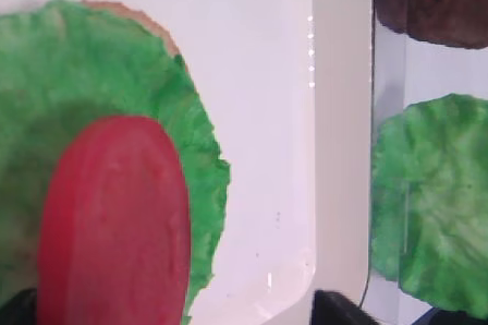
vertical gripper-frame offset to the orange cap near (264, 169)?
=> Not visible.
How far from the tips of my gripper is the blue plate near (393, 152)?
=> Not visible.
